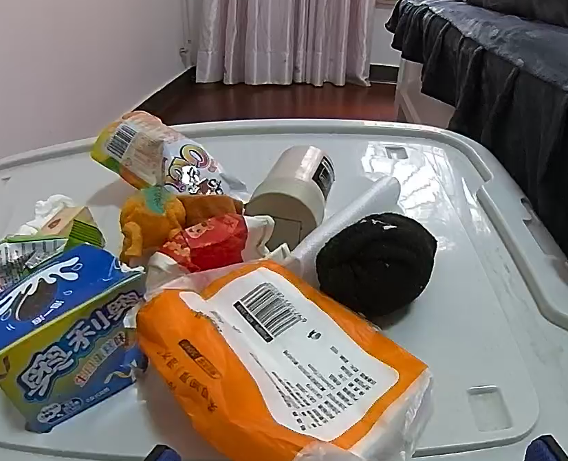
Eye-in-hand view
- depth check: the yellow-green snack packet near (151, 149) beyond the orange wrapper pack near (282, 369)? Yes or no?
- Yes
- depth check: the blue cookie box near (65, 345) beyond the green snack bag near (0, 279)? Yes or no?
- No
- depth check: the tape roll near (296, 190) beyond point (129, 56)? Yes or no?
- No
